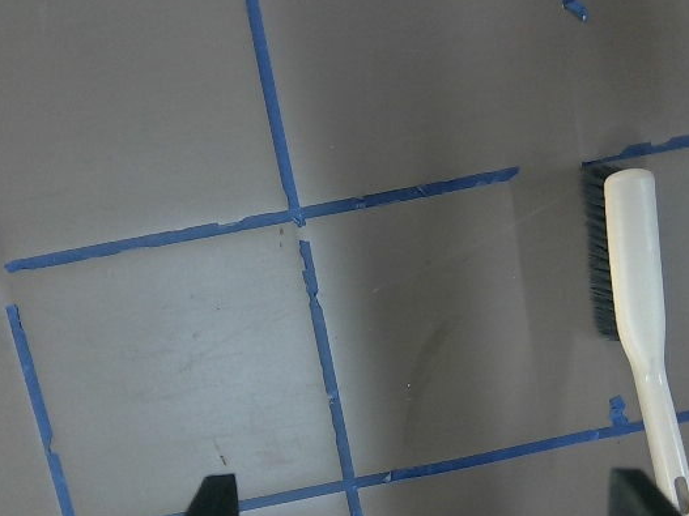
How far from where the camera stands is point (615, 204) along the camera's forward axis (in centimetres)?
44.7

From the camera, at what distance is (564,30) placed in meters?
0.476

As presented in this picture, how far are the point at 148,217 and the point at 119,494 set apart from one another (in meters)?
0.239

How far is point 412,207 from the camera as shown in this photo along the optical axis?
0.494 m

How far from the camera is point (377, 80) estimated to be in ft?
1.577

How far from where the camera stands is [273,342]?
0.507 metres

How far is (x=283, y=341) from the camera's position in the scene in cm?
50.7

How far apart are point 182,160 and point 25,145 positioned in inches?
4.73

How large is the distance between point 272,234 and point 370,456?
0.685ft

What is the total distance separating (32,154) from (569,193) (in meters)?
0.429

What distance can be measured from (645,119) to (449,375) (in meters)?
0.266

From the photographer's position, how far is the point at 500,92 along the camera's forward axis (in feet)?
1.583

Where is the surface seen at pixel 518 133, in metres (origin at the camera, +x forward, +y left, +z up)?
(0.487, -0.141, 0.101)

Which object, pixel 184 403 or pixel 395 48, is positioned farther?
pixel 184 403

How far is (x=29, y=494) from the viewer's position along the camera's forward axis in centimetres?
52.2

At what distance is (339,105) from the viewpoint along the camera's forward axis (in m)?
0.483

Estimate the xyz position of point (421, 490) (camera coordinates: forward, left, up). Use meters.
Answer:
(0.526, -0.068, -0.204)

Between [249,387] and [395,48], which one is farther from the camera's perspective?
[249,387]

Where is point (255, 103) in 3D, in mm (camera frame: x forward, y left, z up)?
(482, 69, 121)

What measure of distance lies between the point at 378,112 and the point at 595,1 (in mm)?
192
